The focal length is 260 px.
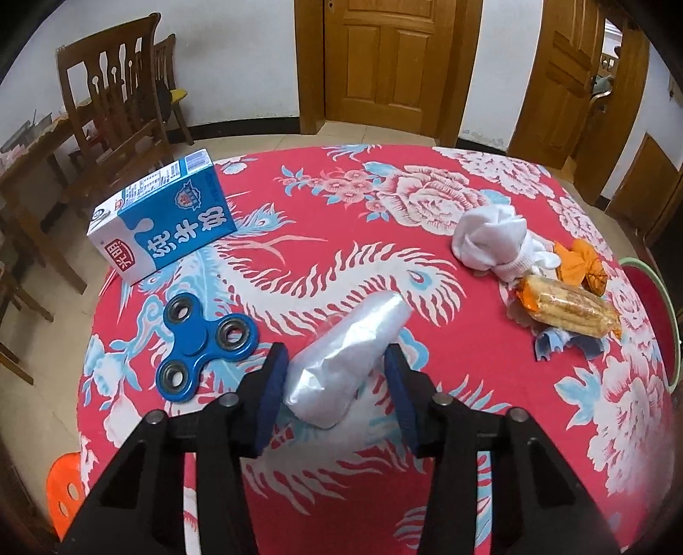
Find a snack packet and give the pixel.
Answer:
[568,305]

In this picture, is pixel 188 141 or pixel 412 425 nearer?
pixel 412 425

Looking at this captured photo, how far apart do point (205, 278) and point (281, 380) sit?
105mm

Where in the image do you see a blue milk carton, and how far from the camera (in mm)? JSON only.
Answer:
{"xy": [164, 222], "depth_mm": 155}

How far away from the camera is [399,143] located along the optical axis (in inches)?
56.91

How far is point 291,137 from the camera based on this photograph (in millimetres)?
1492

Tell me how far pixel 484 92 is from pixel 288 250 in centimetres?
159.2

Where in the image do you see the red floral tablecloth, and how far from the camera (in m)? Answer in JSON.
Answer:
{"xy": [325, 483], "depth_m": 0.101}

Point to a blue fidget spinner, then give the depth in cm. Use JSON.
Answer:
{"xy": [203, 342], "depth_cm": 13.3}

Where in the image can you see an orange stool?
(64, 483)

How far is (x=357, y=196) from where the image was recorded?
0.223 m

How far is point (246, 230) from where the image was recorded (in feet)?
0.651

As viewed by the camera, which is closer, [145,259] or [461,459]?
[461,459]

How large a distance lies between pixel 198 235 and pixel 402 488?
21.4 cm

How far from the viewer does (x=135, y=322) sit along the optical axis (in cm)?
14.9

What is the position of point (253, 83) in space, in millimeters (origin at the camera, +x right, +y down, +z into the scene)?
(-529, -1243, 1233)

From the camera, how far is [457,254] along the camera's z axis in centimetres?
17.6

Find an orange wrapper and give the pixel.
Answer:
(581, 265)

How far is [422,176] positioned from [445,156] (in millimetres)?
74

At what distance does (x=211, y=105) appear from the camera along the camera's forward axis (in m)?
1.358

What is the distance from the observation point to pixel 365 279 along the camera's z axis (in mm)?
171

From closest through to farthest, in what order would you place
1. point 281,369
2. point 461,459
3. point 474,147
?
point 461,459, point 281,369, point 474,147

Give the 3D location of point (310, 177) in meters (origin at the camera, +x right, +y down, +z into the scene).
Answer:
(-0.027, -0.102, 0.241)
